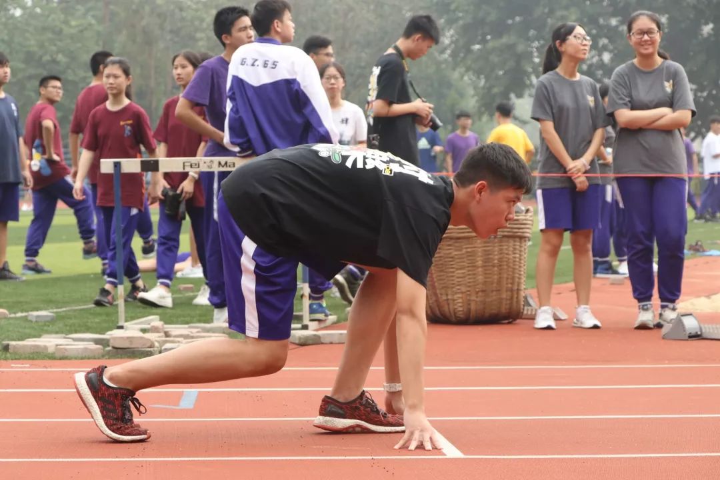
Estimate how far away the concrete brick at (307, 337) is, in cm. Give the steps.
Edges: (289, 338), (321, 338)
Real size: about 20.7 cm
Size in pixels = 321 - 289 = 32 px
Focal length: about 1850 px
Depth = focal length * real size / size in pixels = 1850 * 20.7 / 32 = 1196.7 cm
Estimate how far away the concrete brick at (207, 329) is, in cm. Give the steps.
Edges: (189, 326), (229, 329)
Real size: about 26.8 cm
Size in pixels = sqrt((229 - 189)^2 + (329 - 326)^2) = 40 px
Depth = focal length * real size / size in pixels = 1850 * 26.8 / 40 = 1239.5 cm
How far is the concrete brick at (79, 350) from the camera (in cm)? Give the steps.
Edges: (54, 350), (104, 350)
Real size: about 29.8 cm
Size in pixels = 104 - 54 = 50 px
Depth = focal length * real size / size in pixels = 1850 * 29.8 / 50 = 1102.6 cm
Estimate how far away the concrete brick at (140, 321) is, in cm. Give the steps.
Edges: (125, 326), (159, 317)
Real size: about 25.5 cm
Size in pixels = sqrt((159 - 125)^2 + (326 - 317)^2) = 35 px
Depth = focal length * real size / size in pixels = 1850 * 25.5 / 35 = 1347.9 cm
